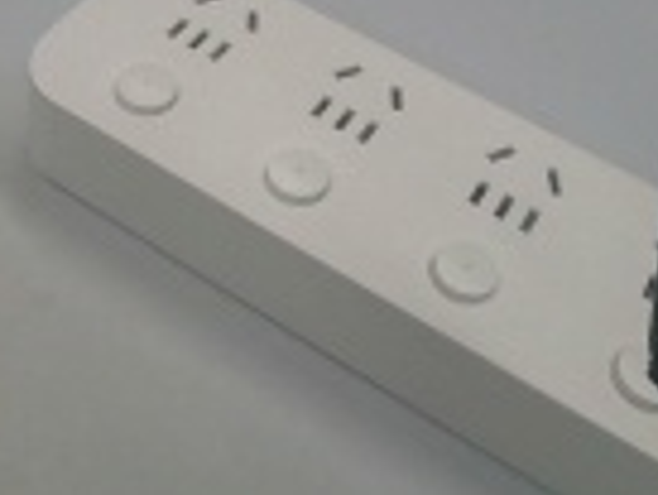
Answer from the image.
Q1. Where along the depth axis is pixel (x=338, y=69), counting from the camera?
A1. 26.0 cm

Q2. What's the camera's distance to pixel (x=208, y=300)?
A2. 25.3 cm

Q3. Pixel (x=276, y=223): more than 35 cm from the lens or not?
A3. No

Q4. Quick one: depth of pixel (x=228, y=439)?
A4. 23.4 cm

